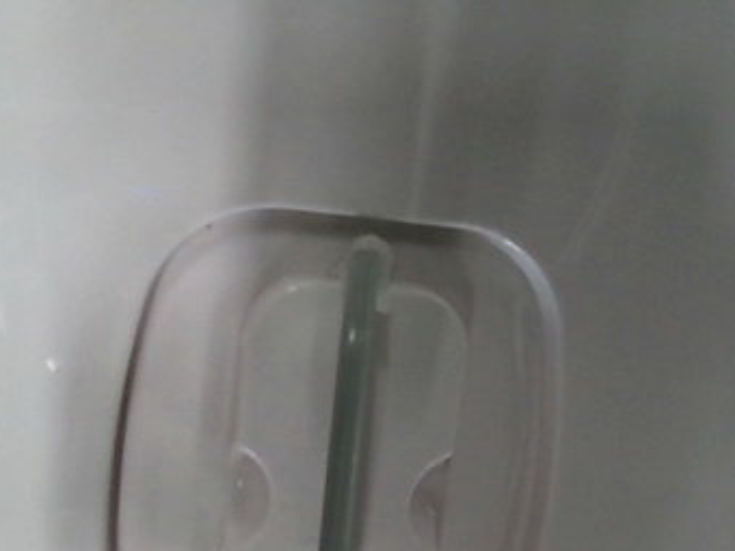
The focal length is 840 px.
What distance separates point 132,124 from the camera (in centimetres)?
16.8

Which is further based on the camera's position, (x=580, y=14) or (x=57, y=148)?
(x=580, y=14)

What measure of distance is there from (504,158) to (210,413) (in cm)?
8.5

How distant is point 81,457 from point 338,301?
63mm

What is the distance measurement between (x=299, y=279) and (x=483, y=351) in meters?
0.046

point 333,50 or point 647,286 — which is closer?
point 333,50

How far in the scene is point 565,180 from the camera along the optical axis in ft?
0.622

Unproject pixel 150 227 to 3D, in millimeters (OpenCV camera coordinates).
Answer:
(-44, -10, 172)

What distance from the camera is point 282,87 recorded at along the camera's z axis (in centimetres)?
17.3

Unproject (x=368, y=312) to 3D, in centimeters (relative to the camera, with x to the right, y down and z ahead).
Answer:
(0.0, 0.8, 18.2)

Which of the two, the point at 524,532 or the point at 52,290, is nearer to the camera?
the point at 52,290

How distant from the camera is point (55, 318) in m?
0.170

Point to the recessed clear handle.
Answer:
[353,420]

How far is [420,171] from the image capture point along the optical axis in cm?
18.2

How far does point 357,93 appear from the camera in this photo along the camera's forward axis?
17.7cm

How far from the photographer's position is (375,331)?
18.3cm

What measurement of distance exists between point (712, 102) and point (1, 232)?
6.23 inches

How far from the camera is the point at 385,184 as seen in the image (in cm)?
18.1
